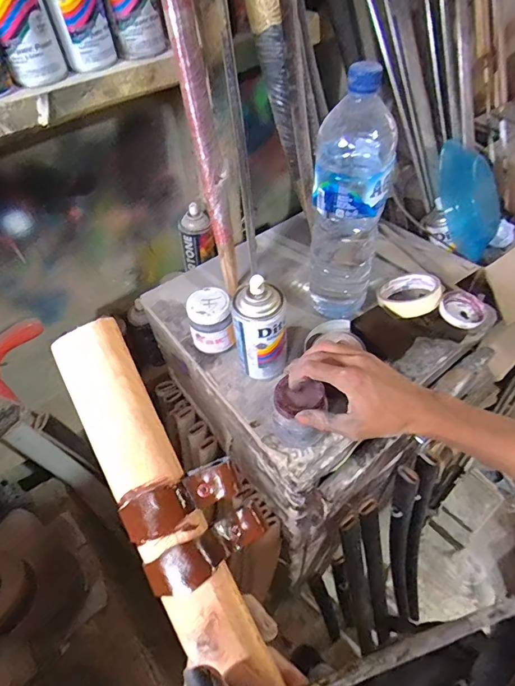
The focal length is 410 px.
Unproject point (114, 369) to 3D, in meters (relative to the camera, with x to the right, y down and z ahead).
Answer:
(-0.081, 0.015, 0.232)

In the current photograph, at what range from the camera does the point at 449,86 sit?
0.729 m

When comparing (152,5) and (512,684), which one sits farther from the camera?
(152,5)

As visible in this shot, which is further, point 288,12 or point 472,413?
point 288,12

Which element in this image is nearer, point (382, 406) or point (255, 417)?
point (382, 406)

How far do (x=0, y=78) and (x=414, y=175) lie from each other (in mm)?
663

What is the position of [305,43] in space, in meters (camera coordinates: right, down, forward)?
(0.062, -0.384, 0.524)

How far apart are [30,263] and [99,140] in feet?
0.788

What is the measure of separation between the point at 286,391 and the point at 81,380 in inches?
10.09

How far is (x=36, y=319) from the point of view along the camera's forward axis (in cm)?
75.5

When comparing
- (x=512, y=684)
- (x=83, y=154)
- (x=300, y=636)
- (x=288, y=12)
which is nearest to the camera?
(x=512, y=684)

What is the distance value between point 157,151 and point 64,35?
21.6 cm

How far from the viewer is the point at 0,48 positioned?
0.457 metres

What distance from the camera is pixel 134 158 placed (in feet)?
2.169

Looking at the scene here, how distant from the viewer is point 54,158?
59.2 centimetres

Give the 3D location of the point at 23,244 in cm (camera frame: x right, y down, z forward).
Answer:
(-38.2, -16.0, 66.5)

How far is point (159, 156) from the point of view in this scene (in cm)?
69.2

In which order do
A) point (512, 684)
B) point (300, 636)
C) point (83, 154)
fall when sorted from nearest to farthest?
point (512, 684) → point (83, 154) → point (300, 636)

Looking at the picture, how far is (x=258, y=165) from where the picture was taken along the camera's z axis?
866mm

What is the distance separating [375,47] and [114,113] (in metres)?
0.420

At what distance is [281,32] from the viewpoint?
509 mm

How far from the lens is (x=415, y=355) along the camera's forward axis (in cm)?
57.0

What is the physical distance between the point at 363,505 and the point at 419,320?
0.365 m
